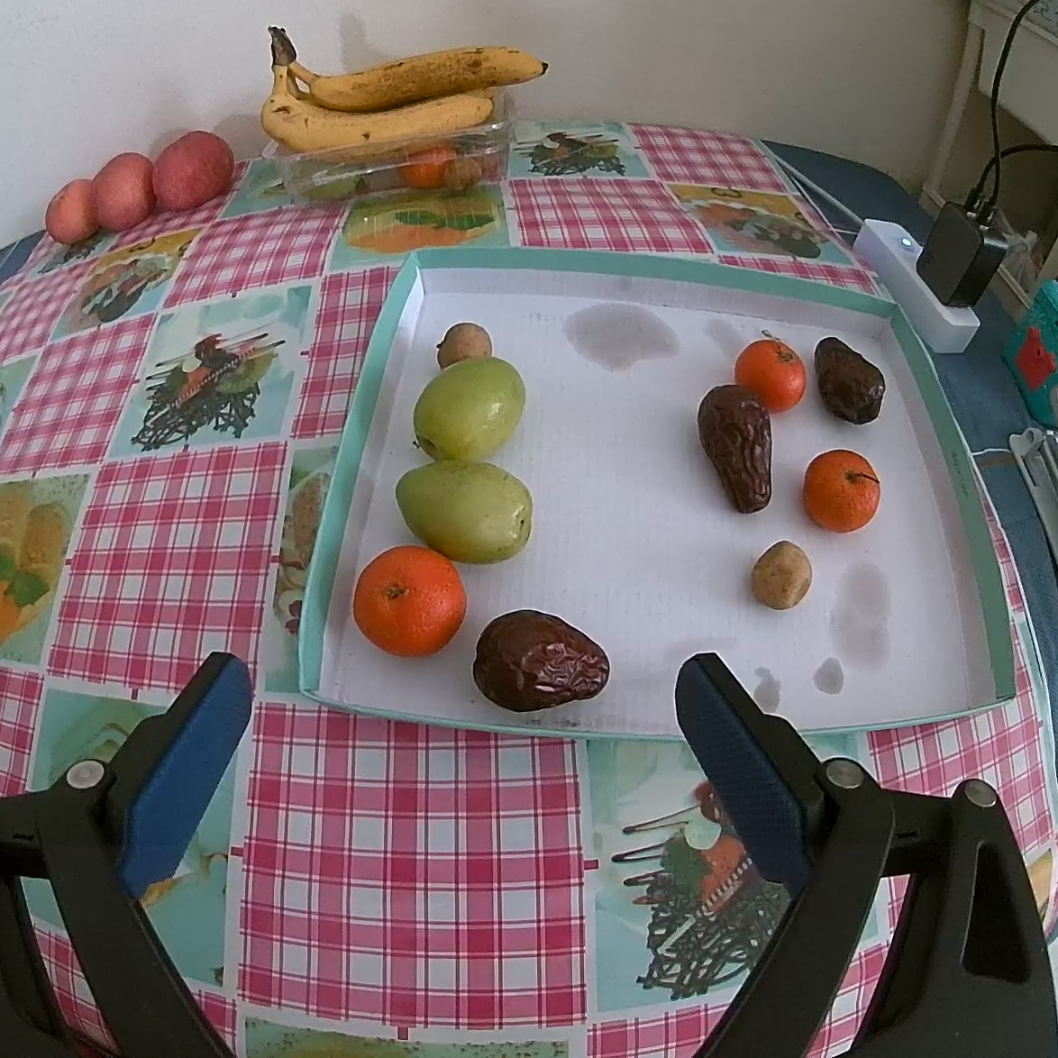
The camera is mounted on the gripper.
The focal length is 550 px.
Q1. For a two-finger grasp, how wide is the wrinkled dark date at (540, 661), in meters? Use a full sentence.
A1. The estimated width of the wrinkled dark date at (540, 661) is 0.044 meters.

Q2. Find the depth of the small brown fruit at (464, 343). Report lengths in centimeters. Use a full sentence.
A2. Relative to the camera, the small brown fruit at (464, 343) sits at a depth of 25.0 centimeters.

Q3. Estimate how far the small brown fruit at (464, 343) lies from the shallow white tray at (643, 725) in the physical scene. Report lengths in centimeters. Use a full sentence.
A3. The real-world distance between the shallow white tray at (643, 725) and the small brown fruit at (464, 343) is approximately 18.1 centimeters.

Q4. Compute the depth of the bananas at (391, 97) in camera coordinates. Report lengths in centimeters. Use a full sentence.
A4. Seen from the camera, the bananas at (391, 97) lies at a depth of 33.8 centimeters.

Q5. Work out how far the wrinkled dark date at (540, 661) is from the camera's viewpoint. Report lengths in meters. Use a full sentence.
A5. The estimated depth of the wrinkled dark date at (540, 661) from the camera is 0.173 meters.

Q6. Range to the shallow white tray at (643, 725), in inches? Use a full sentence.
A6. The shallow white tray at (643, 725) appears at a camera distance of 7.3 inches.

